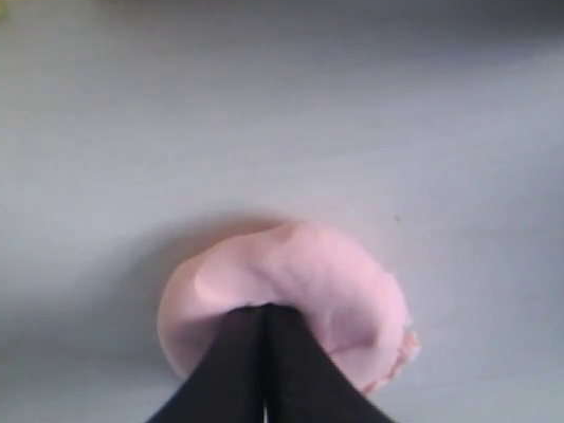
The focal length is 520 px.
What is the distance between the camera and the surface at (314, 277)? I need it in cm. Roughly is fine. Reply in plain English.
The surface at (314, 277) appears at a camera distance of 10 centimeters.
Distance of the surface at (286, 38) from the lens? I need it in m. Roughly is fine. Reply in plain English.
Along the camera's viewing axis, the surface at (286, 38) is 0.09 meters out.
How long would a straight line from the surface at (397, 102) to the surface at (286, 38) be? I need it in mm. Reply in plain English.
The distance from the surface at (397, 102) to the surface at (286, 38) is 23 millimeters.
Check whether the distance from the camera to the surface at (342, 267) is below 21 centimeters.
yep
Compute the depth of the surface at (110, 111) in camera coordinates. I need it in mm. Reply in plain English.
Relative to the camera, the surface at (110, 111) sits at a depth of 94 millimeters.
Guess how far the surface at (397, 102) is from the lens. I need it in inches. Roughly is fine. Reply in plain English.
The depth of the surface at (397, 102) is 4 inches.
